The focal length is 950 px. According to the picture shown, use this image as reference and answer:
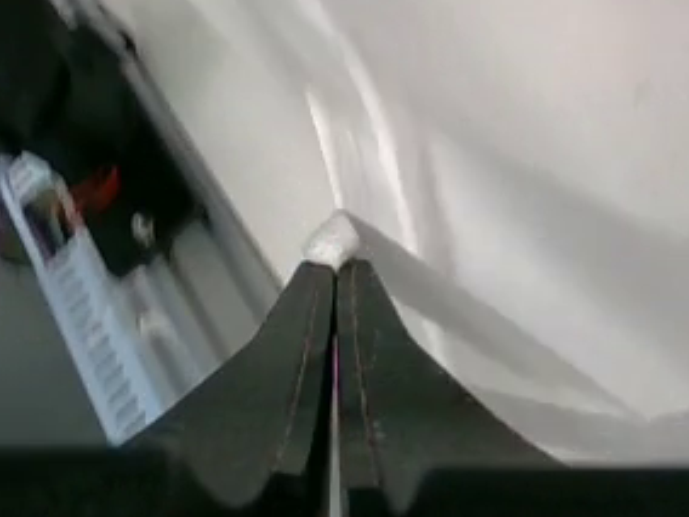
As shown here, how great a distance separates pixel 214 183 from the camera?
554 millimetres

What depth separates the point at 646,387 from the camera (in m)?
0.410

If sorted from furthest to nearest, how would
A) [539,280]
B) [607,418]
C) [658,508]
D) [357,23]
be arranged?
1. [357,23]
2. [539,280]
3. [607,418]
4. [658,508]

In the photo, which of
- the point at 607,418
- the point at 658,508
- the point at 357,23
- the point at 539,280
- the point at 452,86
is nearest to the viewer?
the point at 658,508

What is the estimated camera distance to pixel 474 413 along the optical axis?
8.8 centimetres

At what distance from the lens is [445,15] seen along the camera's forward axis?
0.511 meters

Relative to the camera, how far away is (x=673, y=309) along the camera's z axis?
41.3 centimetres

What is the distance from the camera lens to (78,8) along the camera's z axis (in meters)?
0.660

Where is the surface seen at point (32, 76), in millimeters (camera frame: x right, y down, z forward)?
(-165, -96, 492)

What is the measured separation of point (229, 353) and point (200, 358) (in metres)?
0.019

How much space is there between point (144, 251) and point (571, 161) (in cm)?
24.8

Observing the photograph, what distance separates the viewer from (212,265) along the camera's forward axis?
0.536 meters

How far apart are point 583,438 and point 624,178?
0.120 meters

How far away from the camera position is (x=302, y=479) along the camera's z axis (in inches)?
2.73

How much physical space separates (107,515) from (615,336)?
408mm

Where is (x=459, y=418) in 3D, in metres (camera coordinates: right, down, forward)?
(0.010, 0.014, 0.087)

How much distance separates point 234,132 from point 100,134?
3.08 inches

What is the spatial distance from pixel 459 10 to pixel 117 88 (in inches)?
8.22

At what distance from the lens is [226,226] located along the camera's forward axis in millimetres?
539

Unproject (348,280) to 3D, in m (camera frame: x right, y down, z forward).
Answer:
(0.000, 0.003, 0.132)

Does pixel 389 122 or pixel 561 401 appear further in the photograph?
pixel 389 122

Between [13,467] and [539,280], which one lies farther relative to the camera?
[539,280]

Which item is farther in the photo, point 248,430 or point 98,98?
point 98,98
